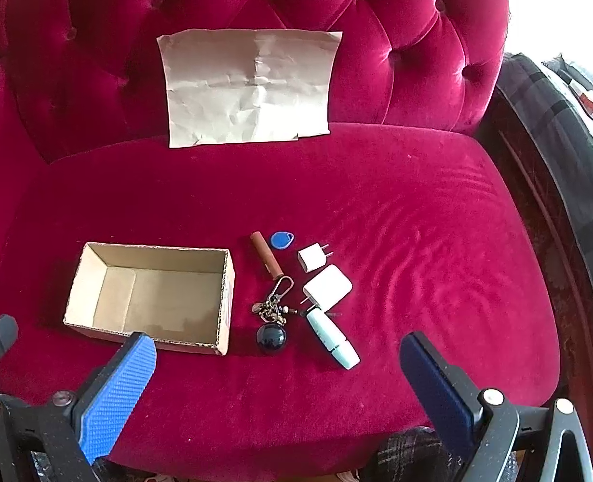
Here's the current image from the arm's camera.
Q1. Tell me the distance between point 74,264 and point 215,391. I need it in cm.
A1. Roughly 30.9 centimeters in a straight line.

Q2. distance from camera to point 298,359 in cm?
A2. I'd estimate 35.1 centimeters.

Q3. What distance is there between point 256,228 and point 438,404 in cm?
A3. About 38.2 centimeters apart.

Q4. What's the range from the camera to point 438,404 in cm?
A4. 7.7 centimeters from the camera.

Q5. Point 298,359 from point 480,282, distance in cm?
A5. Best guess: 32.2 centimeters.

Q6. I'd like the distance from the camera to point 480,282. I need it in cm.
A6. Looks like 41.8 centimeters.

